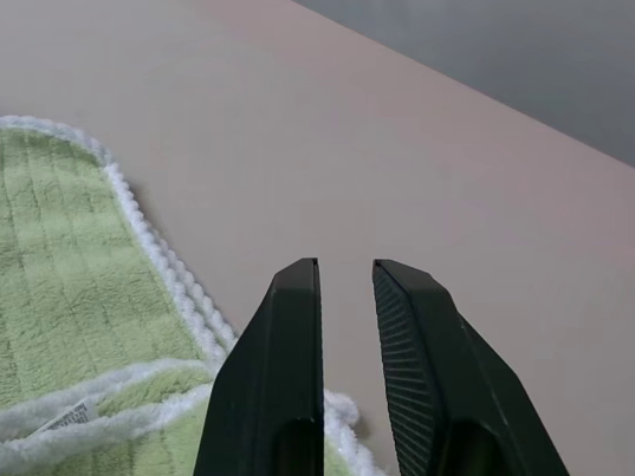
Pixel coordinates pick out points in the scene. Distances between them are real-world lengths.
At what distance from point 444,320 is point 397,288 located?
1.2 cm

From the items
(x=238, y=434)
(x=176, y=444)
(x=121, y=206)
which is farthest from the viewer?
(x=121, y=206)

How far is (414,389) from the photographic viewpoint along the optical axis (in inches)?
2.73

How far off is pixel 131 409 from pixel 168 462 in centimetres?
2.0

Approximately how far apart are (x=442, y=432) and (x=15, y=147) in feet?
0.839

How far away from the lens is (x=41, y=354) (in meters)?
0.154

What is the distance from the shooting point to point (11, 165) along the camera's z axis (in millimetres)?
225

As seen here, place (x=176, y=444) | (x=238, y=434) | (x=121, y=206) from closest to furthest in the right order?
(x=238, y=434) → (x=176, y=444) → (x=121, y=206)

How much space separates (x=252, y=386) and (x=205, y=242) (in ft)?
0.565

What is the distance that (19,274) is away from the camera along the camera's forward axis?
0.179 meters

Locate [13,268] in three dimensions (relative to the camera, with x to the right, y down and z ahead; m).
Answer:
(-0.122, 0.012, 0.180)

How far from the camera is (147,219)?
0.762ft

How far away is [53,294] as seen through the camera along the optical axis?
0.174 meters

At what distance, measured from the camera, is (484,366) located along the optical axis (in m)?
0.067

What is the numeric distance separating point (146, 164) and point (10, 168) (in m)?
0.071

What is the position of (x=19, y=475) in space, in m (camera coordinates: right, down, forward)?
(-0.077, 0.061, 0.117)

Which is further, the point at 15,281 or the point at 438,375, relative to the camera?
the point at 15,281

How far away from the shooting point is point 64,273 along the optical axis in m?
0.184

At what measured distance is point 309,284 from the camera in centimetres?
8.1

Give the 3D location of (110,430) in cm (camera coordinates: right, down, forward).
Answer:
(-6.1, 5.7, 13.5)

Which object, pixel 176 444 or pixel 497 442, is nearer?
pixel 497 442

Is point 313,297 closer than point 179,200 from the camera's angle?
Yes
